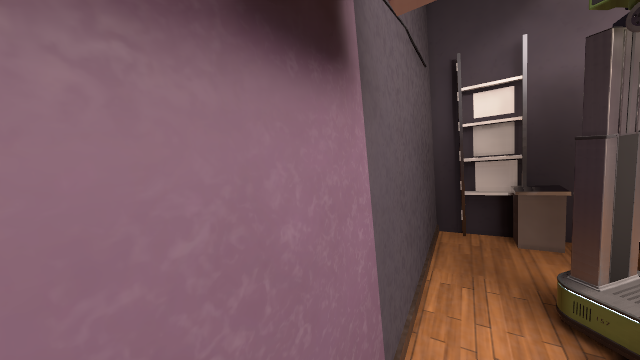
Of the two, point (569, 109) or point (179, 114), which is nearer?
point (179, 114)

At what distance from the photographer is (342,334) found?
0.651 metres

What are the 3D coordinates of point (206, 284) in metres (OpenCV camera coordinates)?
(-0.160, 0.147, 0.320)

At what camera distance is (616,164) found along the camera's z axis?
104.1 cm

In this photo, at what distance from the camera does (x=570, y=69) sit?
187.0 centimetres

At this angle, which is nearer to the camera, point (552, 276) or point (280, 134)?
point (280, 134)

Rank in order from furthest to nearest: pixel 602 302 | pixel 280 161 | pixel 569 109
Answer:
pixel 569 109 > pixel 602 302 > pixel 280 161

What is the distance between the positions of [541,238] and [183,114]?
2.741m

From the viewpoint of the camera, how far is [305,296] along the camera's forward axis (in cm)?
51.0

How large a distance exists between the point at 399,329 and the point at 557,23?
2.666 meters

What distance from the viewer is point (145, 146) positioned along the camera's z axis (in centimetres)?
26.3

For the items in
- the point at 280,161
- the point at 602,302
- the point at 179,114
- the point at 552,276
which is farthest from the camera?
the point at 552,276

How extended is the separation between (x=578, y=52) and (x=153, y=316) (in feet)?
9.890

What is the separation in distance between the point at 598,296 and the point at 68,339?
1.825m

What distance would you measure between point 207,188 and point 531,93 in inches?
108.98

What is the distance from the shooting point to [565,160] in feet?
6.486

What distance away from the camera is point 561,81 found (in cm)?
190.9

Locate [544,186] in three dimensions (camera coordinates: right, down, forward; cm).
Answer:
(202.2, 5.9, 204.1)

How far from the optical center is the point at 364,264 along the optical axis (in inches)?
31.48

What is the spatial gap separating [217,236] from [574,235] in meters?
1.704

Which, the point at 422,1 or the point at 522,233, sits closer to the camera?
the point at 422,1

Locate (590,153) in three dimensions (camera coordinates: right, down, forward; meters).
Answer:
(1.279, -0.125, 1.071)

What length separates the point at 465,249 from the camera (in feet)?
7.039
